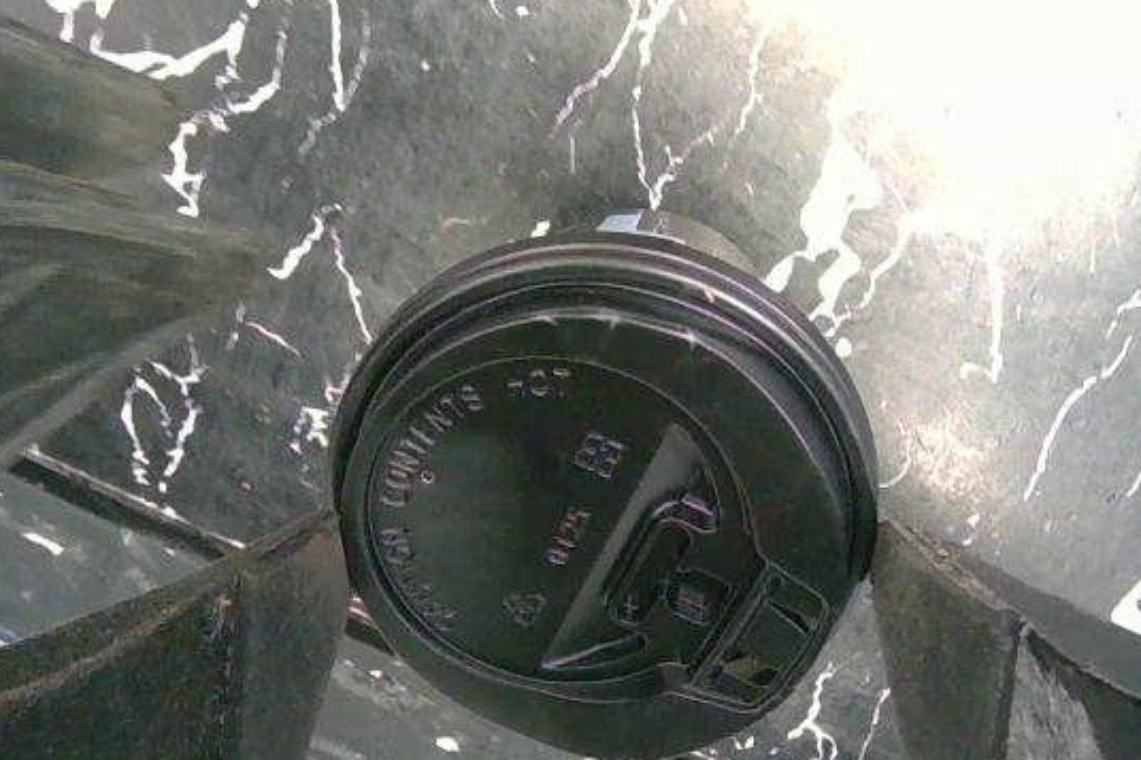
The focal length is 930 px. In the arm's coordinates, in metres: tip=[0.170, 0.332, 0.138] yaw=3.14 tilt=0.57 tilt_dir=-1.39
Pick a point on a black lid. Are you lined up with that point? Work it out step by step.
Black lid: pixel (605, 437)
Where the gripper would land: (606, 533)
Gap right in the picture: about 0.002 m
Gap up in the picture: about 0.019 m
Picture right, in the arm's axes = (cos(yaw), sin(yaw)) = (cos(3.14), sin(3.14)) = (-1.000, 0.002)
Picture up, in the arm's axes = (-sin(yaw), cos(yaw)) = (-0.002, -1.000)
Move = gap right * picture right + gap up * picture up = 0.002 * (-1.000, 0.002) + 0.019 * (-0.002, -1.000) = (-0.002, -0.019) m
Target = tip + move = (0.170, 0.332) + (-0.002, -0.019) = (0.168, 0.313) m
Distance to move = sqrt((-0.002)^2 + (-0.019)^2) = 0.019 m
Lined up (within 0.02 m)? 0.019 < 0.02, so yes
